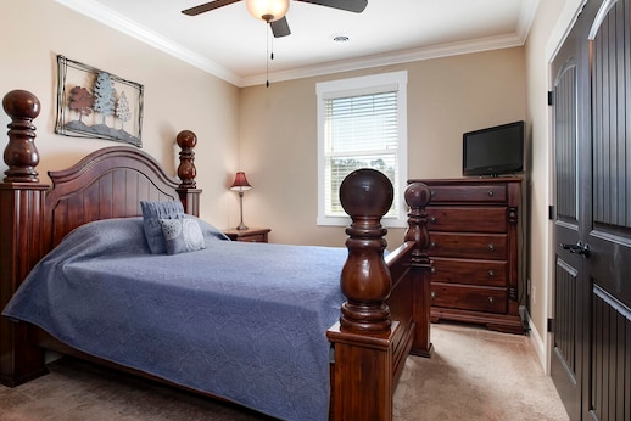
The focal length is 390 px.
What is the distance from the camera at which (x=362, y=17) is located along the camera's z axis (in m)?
3.21

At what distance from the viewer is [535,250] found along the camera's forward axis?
308 cm

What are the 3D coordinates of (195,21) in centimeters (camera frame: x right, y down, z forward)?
(-103, -163, 319)

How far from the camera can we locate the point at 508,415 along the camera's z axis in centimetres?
204

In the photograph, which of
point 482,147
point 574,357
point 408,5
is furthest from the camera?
point 482,147

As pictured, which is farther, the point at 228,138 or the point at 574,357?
the point at 228,138

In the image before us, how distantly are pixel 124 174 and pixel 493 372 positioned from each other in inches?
119

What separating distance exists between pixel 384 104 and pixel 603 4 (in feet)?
8.99

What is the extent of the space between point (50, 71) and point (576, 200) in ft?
10.8

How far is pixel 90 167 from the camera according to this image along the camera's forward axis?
2.75 m

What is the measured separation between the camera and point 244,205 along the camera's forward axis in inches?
190

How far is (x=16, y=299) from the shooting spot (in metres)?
2.16

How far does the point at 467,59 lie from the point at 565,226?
92.1 inches

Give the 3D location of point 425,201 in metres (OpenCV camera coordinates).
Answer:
(0.73, -0.07, 2.63)

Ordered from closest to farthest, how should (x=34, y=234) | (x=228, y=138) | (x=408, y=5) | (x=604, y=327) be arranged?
(x=604, y=327), (x=34, y=234), (x=408, y=5), (x=228, y=138)

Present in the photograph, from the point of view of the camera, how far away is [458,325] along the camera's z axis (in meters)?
3.40

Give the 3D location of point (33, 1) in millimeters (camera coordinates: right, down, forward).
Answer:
(-1911, -1416, 2439)

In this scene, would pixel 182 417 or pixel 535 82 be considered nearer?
pixel 182 417

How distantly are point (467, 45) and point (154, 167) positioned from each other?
10.4ft

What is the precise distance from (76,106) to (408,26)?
283cm

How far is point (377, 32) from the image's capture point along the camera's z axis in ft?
11.5

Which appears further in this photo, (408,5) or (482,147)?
(482,147)

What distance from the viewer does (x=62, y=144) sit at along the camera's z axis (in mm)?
2697
